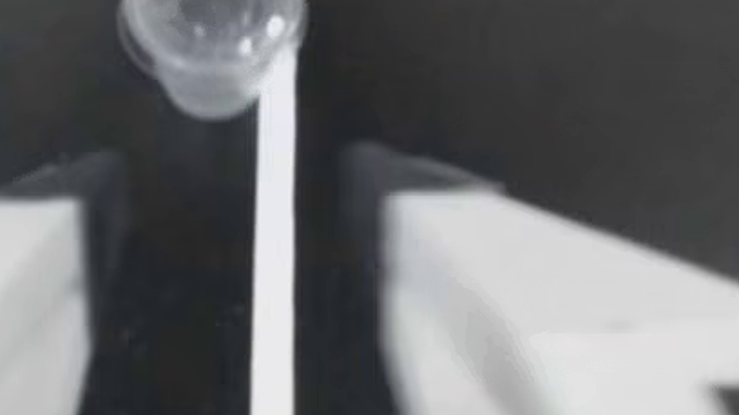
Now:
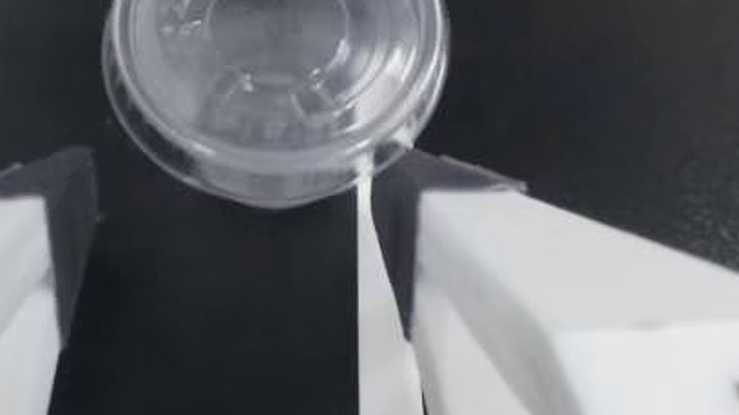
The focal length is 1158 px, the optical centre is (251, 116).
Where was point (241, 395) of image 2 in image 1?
[193, 205]
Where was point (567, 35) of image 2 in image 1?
[380, 28]
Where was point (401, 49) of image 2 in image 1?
[277, 13]
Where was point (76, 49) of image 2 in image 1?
[104, 31]
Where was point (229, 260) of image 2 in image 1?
[188, 139]
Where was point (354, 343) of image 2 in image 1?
[255, 180]
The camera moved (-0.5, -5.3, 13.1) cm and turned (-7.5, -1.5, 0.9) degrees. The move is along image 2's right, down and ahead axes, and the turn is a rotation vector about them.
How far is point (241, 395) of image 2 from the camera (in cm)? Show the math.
Same point in image 1: (193, 205)
Lens distortion: small
Without the rotation = (193, 205) rotated by (7.5, 1.5, -0.9) degrees = (224, 54)
Disparity in y = 54 - 395 = -341 px
Pixels from centre = 54 - 116 = -62 px
Depth = (focal length · move down - pixels from centre · move ahead) / disparity = (1158 · (-5.3) - (-62) · 13.1) / (-341) = (-6137.4 - (-812.2)) / (-341) = -5325.2 / (-341) = 15.6 cm
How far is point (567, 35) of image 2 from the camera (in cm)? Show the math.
Same point in image 1: (380, 28)
Lens distortion: small
Without the rotation = (380, 28) rotated by (7.5, 1.5, -0.9) degrees = (411, -130)
Disparity in y = -130 - 35 = -165 px
Pixels from centre = -130 - 116 = -246 px
Depth = (focal length · move down - pixels from centre · move ahead) / disparity = (1158 · (-5.3) - (-246) · 13.1) / (-165) = (-6137.4 - (-3222.6)) / (-165) = -2914.8 / (-165) = 17.7 cm
